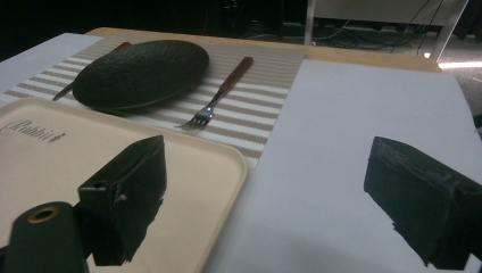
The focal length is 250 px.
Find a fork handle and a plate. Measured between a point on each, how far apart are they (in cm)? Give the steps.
Fork handle: pixel (243, 66), depth: about 39.5 cm
Plate: pixel (149, 71), depth: about 41.0 cm
Offset across the image: about 15.7 cm
Depth offset = 41.0 - 39.5 = 1.5 cm
Straight-line distance = sqrt(offset across the image^2 + depth offset^2) = sqrt(15.7^2 + 1.5^2) = 15.8 cm
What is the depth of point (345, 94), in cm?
33.3
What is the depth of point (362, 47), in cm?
172.8
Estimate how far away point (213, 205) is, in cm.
22.6
